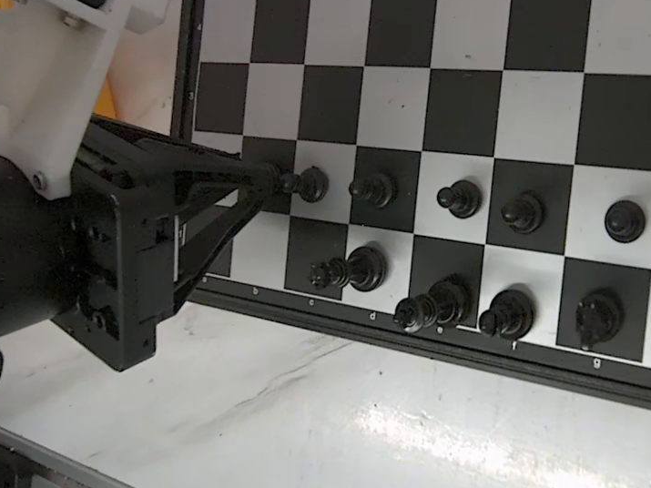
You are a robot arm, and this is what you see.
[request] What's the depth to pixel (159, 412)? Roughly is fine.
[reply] 41 centimetres
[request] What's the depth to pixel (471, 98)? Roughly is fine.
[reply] 26 centimetres
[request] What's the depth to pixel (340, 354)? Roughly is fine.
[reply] 33 centimetres
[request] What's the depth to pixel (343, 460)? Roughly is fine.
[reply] 33 centimetres
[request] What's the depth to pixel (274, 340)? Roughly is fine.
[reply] 36 centimetres
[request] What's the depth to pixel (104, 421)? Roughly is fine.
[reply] 44 centimetres
